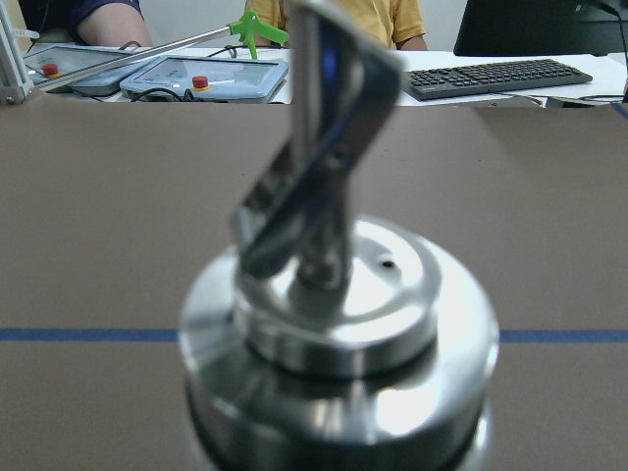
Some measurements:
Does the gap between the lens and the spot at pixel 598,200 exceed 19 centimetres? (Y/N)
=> Y.
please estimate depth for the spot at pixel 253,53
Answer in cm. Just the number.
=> 107.8
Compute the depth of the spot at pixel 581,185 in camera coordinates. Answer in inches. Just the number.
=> 17.5
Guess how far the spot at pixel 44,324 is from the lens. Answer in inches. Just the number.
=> 11.4
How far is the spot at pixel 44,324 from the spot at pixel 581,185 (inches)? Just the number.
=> 18.6
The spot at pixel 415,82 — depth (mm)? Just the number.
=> 948
